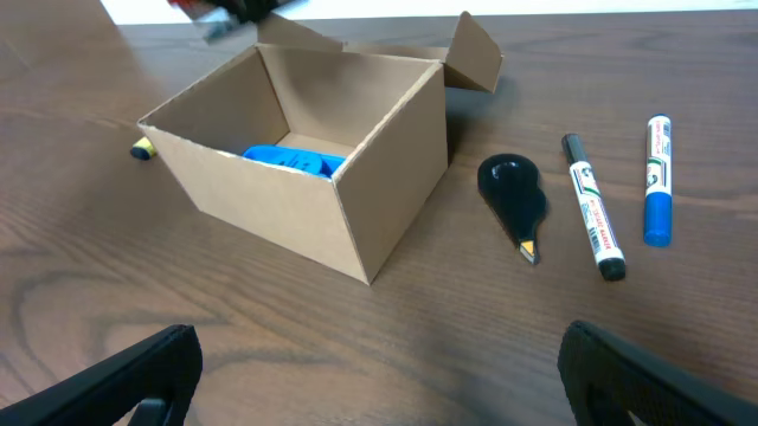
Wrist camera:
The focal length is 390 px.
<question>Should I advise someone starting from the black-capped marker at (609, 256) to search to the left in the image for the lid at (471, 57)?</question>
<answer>yes</answer>
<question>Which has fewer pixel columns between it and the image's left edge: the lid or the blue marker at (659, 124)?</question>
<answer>the lid</answer>
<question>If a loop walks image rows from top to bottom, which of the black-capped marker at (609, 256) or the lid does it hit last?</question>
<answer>the black-capped marker</answer>
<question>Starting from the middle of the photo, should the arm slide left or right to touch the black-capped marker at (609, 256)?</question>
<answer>right</answer>
